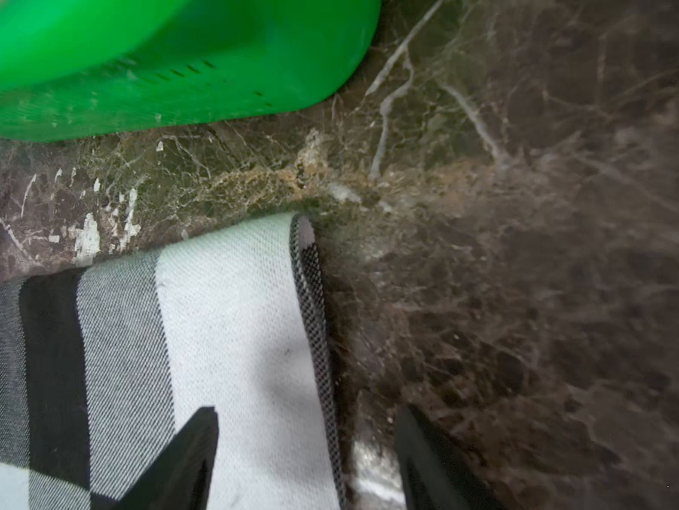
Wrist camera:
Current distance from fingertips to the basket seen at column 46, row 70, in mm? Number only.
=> 109
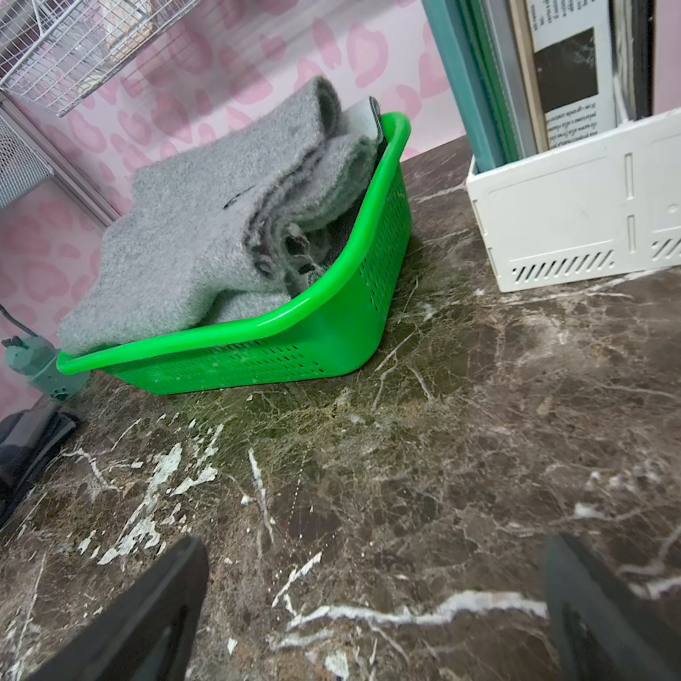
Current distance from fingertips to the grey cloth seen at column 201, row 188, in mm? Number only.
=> 387
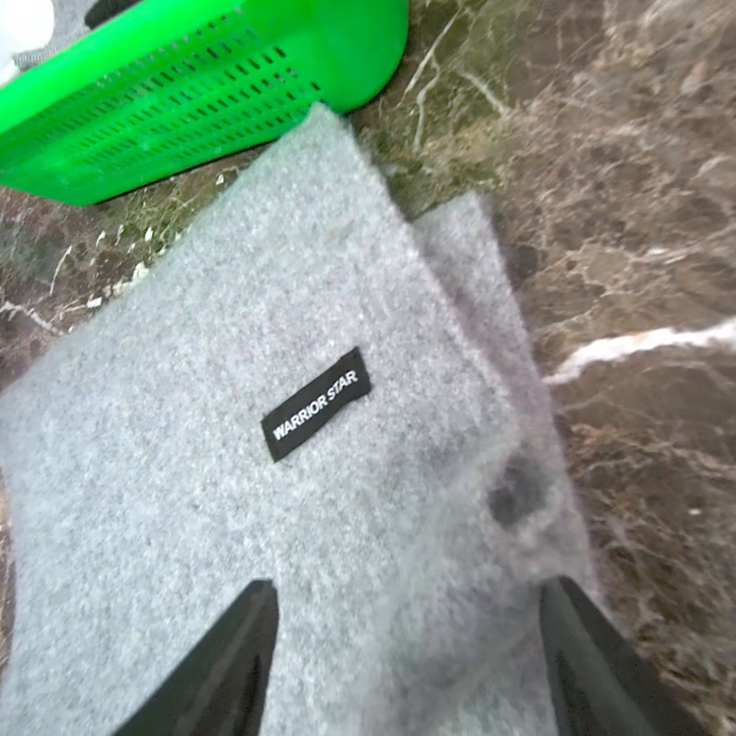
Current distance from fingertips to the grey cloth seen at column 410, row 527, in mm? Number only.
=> 36
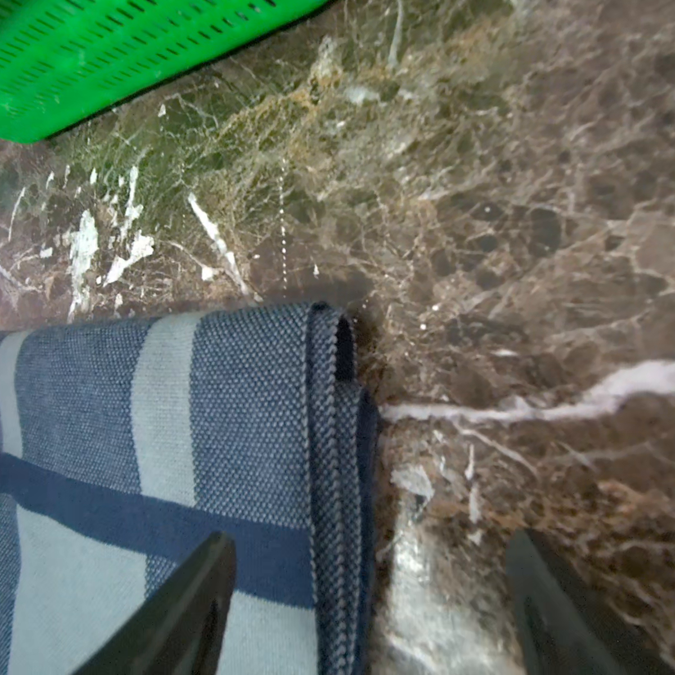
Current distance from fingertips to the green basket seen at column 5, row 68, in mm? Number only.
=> 256
